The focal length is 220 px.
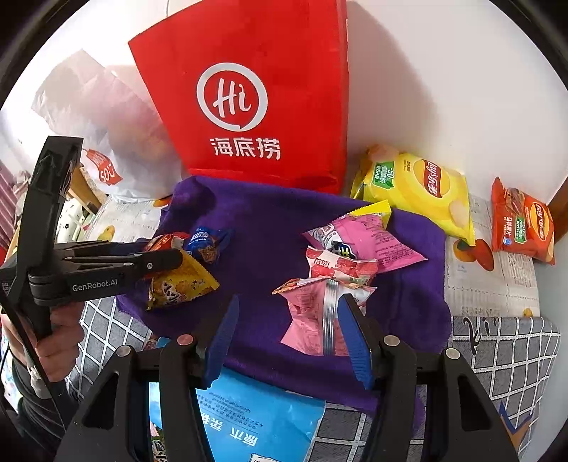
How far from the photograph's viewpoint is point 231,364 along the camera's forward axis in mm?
161

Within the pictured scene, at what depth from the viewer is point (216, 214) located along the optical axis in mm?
297

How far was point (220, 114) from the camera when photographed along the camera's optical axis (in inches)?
8.00

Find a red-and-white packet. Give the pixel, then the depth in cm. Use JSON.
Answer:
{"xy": [337, 267], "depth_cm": 17.7}

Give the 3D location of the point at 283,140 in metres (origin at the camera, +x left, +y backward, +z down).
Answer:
(0.005, -0.213, -0.105)

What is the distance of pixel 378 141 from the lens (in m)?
0.282

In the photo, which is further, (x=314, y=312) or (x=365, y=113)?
(x=365, y=113)

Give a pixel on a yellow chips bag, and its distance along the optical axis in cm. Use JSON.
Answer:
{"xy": [415, 185], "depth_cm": 23.8}

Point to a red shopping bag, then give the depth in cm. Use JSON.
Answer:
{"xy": [249, 107], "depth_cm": 18.9}

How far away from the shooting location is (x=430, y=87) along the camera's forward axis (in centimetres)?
18.0

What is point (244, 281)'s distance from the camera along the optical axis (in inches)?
9.40

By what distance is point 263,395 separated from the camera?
12.9 cm

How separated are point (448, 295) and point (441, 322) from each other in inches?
2.83

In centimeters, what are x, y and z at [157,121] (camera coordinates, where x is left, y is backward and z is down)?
(20.4, -26.0, -18.9)

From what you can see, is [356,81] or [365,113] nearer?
[356,81]

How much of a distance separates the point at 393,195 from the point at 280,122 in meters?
0.155

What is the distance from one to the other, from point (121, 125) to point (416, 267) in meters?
0.422

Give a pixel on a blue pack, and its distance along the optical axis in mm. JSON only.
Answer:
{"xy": [249, 409], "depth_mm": 122}

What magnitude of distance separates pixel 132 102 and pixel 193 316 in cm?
31.7

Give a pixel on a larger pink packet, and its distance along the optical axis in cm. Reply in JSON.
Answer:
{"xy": [369, 235], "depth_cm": 18.6}

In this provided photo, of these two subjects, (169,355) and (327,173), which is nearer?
(169,355)

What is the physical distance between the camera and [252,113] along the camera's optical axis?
0.195m
